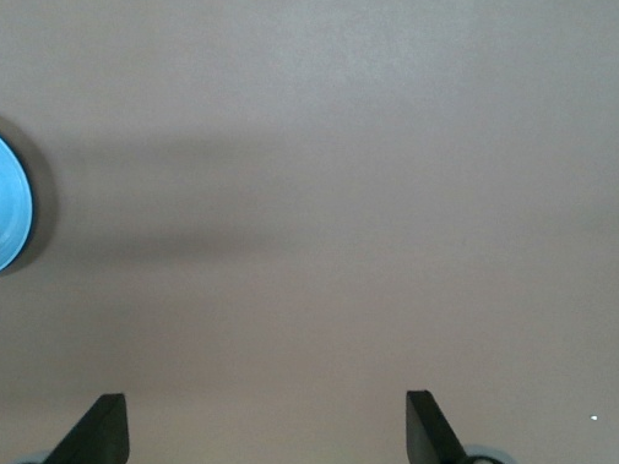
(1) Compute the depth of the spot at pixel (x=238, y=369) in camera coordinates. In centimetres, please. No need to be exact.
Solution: 59 centimetres
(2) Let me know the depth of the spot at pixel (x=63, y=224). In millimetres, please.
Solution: 526 millimetres
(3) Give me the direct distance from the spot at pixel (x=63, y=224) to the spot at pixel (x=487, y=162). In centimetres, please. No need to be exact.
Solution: 49 centimetres
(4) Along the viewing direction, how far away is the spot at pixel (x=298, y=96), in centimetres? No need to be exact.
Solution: 51 centimetres
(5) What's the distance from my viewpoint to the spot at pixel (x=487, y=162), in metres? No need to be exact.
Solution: 0.54 metres
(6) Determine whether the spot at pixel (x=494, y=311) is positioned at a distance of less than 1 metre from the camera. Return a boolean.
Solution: True
